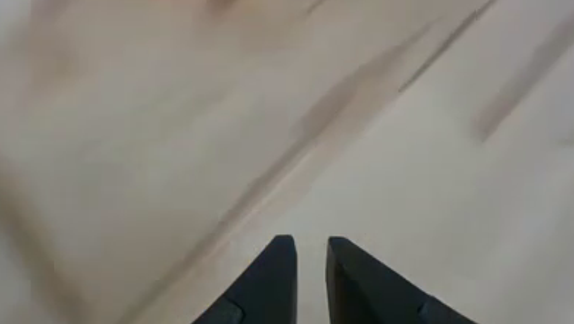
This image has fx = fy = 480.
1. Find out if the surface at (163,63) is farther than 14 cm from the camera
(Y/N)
Y
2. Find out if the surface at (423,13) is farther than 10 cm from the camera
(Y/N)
Y
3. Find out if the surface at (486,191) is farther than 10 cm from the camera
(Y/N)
Y
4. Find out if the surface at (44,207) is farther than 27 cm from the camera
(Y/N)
N
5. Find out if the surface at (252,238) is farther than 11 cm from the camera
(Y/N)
Y
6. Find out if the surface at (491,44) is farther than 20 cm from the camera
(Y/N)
Y
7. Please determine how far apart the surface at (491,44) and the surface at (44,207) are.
about 21.6 cm
